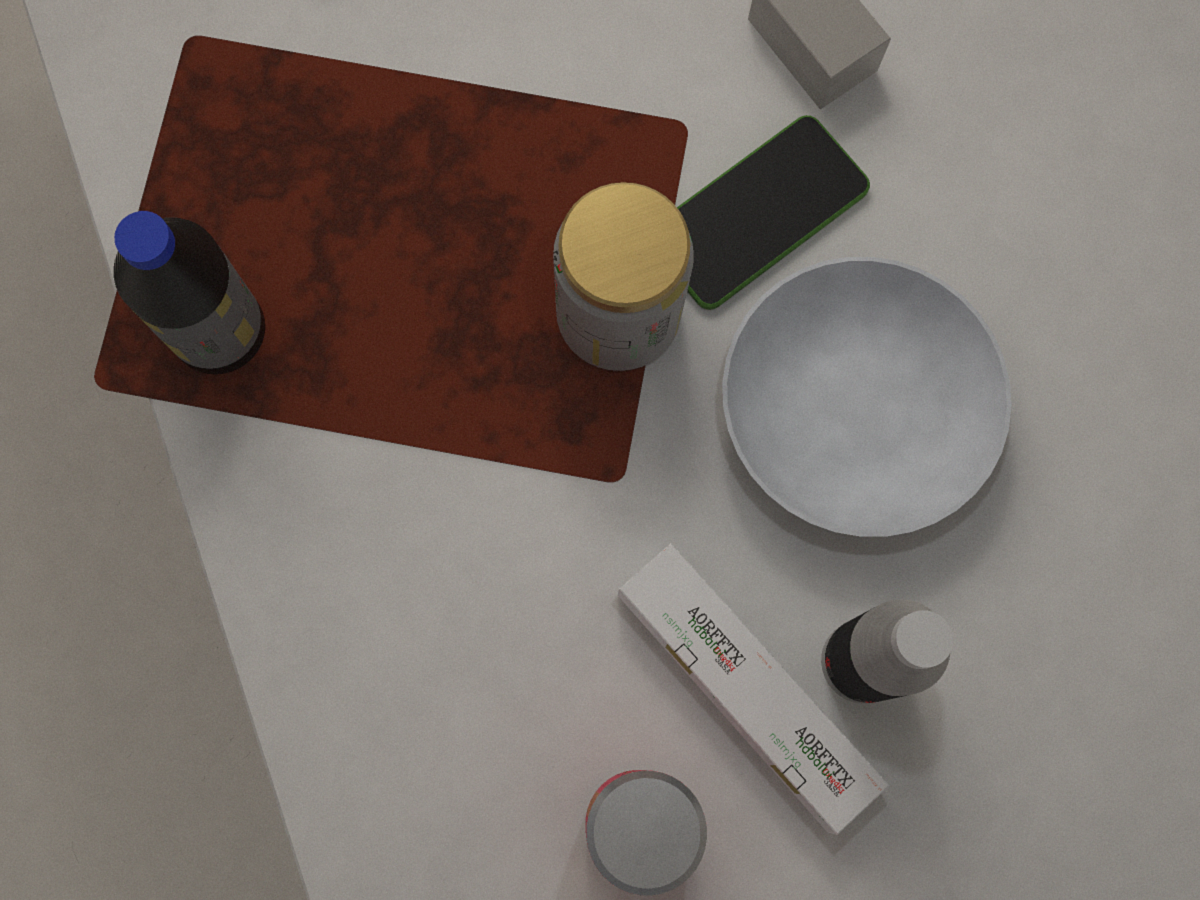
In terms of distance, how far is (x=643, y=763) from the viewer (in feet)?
2.970

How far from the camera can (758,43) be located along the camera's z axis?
3.324ft

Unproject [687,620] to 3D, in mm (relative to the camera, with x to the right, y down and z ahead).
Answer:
(54, 106, 889)

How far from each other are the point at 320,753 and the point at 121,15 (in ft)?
1.751

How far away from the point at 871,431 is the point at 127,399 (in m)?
1.077

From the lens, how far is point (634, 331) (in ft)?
2.851

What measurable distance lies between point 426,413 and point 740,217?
25.1cm

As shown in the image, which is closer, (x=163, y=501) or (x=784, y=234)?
(x=784, y=234)

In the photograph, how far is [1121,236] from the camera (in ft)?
3.235

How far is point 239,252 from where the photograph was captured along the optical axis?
973 millimetres

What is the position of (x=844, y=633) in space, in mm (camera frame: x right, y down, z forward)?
(146, 109, 854)

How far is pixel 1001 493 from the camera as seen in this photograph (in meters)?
0.946

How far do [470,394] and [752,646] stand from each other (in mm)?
249

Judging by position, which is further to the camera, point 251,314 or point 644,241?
point 251,314

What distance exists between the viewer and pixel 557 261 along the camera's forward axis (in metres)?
0.854

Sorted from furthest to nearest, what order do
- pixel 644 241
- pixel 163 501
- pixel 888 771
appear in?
pixel 163 501 > pixel 888 771 > pixel 644 241

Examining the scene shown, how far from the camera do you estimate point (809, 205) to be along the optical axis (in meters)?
0.978

